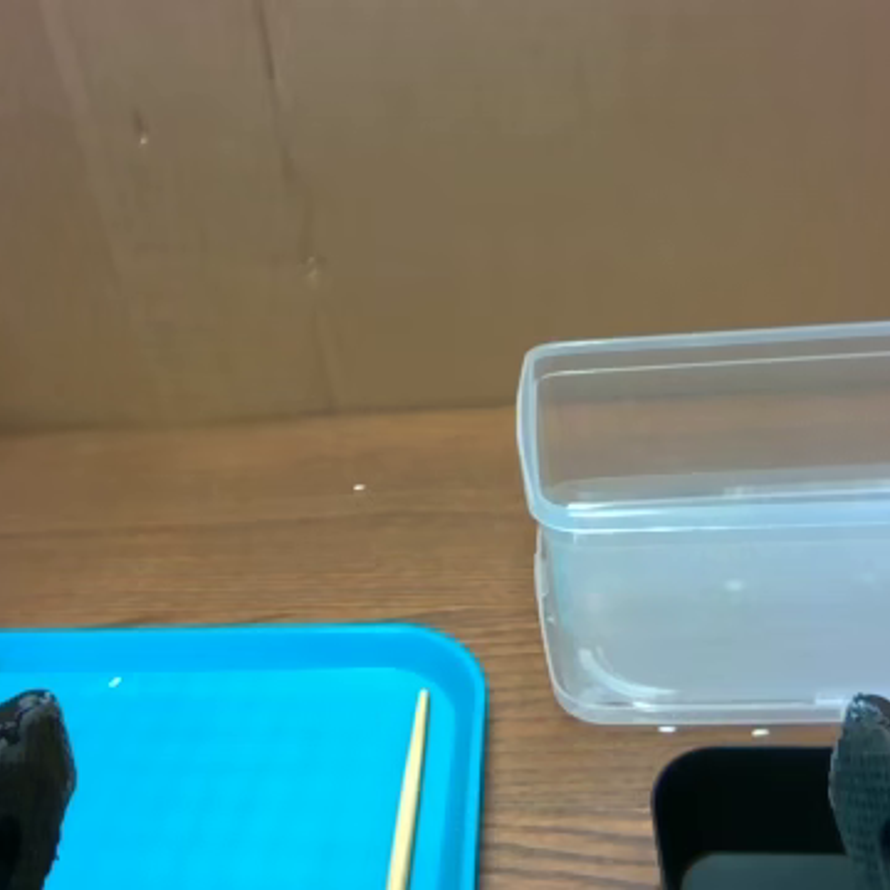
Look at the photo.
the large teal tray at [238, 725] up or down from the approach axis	Down
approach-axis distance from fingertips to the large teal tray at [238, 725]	0.196 m
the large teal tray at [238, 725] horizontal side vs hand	Left
